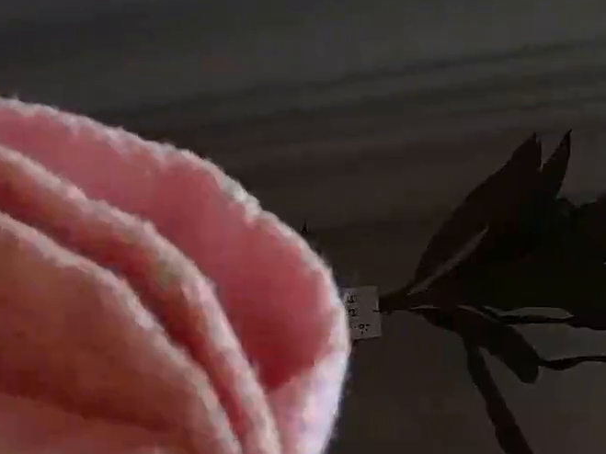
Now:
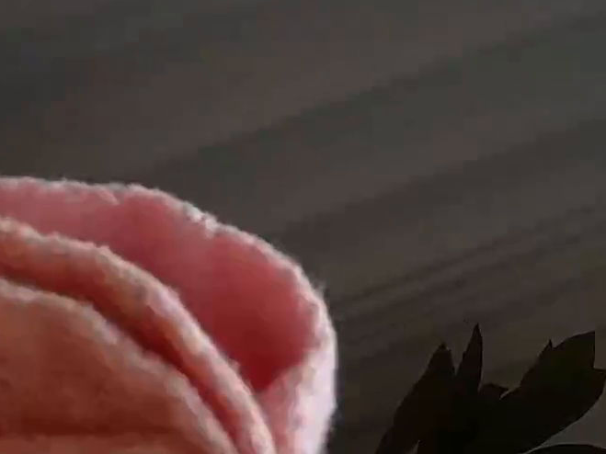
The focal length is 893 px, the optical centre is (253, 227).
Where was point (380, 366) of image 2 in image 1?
[453, 156]
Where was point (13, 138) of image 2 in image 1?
out of view
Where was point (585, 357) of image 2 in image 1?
out of view
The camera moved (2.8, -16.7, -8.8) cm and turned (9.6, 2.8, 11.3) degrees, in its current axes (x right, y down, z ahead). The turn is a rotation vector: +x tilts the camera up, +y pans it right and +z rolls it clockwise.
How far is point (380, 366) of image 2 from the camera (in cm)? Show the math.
Same point in image 1: (453, 156)
Lens distortion: small
Without the rotation = (453, 156) rotated by (-9.6, -2.8, -11.3) degrees = (404, 272)
Disparity in y = 272 - 366 = -94 px
Pixels from centre = 272 - 227 = 45 px
Depth = (focal length × move down - pixels from centre × move ahead) / disparity = (893 × (-16.7) - 45 × (-8.8)) / (-94) = (-14913.1 - (-396)) / (-94) = -14517.1 / (-94) = 154.4 cm
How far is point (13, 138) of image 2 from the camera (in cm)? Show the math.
Same point in image 1: out of view, so can't triangulate
Depth ≈ 98.8 cm
